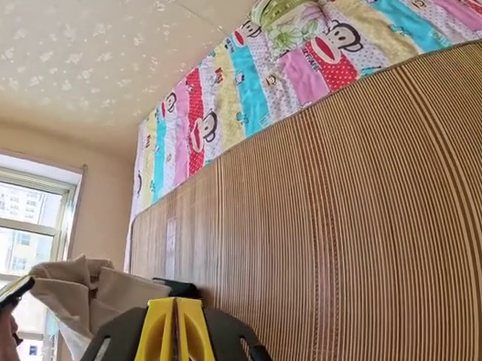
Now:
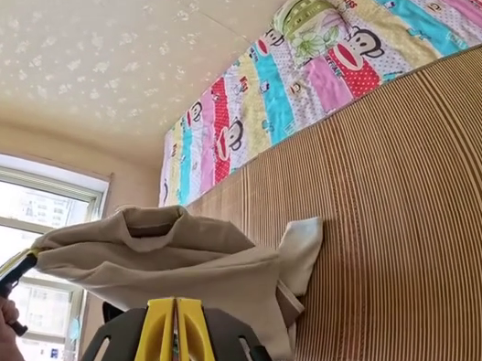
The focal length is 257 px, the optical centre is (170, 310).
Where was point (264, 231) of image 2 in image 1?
[237, 223]
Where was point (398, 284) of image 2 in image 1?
[371, 277]
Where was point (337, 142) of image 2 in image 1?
[312, 135]
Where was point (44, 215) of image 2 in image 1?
[16, 208]
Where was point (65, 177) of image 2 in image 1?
[37, 170]
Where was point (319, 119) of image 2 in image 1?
[294, 112]
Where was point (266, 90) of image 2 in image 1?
[241, 82]
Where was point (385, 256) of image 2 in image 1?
[358, 248]
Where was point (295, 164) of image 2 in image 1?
[270, 157]
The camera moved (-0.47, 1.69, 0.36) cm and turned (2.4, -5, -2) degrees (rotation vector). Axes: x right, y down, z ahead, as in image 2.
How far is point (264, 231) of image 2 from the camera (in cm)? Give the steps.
In image 1: (237, 223)
Lens distortion: too large to triangulate
Depth by eye ≈ 82.3 cm
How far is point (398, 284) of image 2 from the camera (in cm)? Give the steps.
In image 1: (371, 277)
Lens distortion: too large to triangulate
Depth by eye ≈ 42.1 cm
